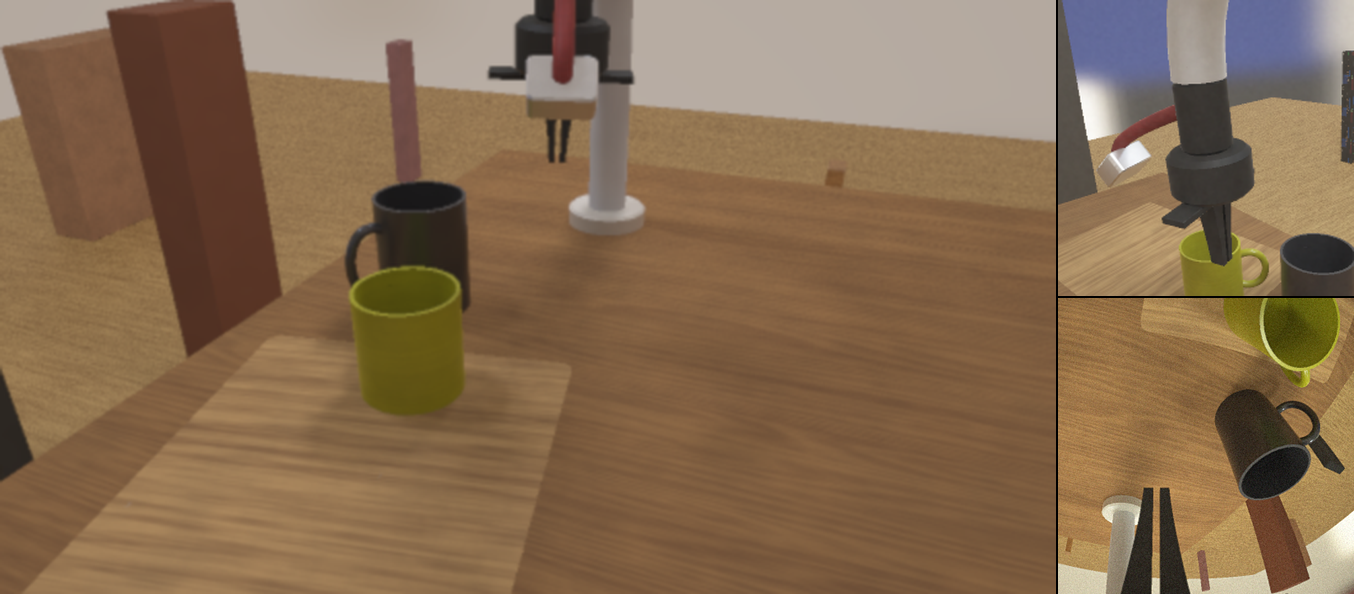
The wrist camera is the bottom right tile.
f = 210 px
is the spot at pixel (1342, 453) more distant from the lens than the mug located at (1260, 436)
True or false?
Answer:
true
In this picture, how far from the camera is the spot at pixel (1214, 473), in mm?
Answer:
361 millimetres, roughly.
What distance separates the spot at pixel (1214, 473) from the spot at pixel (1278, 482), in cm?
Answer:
approx 13.5 centimetres
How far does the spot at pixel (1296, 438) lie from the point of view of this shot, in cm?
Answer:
The spot at pixel (1296, 438) sits about 19.6 centimetres away.
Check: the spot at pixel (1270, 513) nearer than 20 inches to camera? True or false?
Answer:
false
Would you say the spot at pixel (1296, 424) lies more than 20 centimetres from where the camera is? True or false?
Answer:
true
